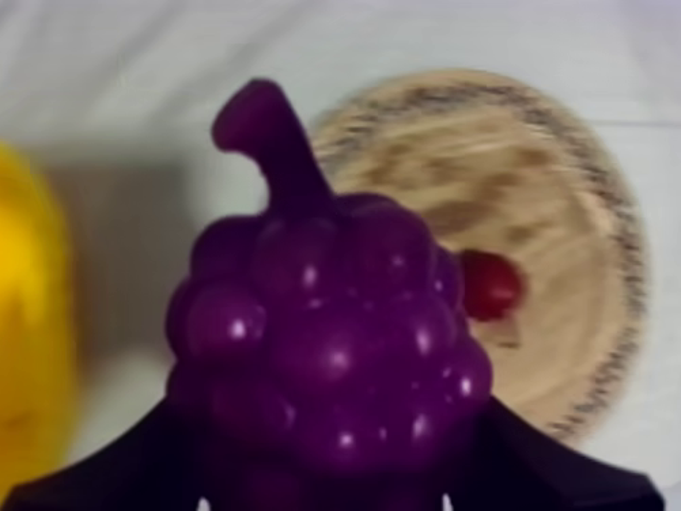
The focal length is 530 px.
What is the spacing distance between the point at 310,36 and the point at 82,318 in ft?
0.95

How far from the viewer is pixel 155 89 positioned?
0.38 metres

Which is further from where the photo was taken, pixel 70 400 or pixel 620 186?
pixel 620 186

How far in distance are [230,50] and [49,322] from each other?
25.9cm

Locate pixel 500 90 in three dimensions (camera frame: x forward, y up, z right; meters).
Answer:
(0.425, 0.142, 0.140)

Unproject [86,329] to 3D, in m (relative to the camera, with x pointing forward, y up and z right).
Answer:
(0.371, -0.057, -0.196)

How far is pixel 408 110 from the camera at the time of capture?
41.1cm

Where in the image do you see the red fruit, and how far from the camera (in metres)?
(490, 286), 0.385 metres

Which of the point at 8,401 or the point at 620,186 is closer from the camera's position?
the point at 8,401

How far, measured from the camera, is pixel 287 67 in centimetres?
39.8

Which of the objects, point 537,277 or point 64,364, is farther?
point 537,277

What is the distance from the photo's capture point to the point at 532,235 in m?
0.43

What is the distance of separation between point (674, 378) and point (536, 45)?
34.0cm

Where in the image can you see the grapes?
(325,340)

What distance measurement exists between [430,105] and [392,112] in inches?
1.33

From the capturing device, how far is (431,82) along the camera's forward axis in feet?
1.36

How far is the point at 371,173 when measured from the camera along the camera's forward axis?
40.5cm

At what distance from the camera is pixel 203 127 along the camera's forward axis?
15.27 inches

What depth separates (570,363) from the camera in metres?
0.42
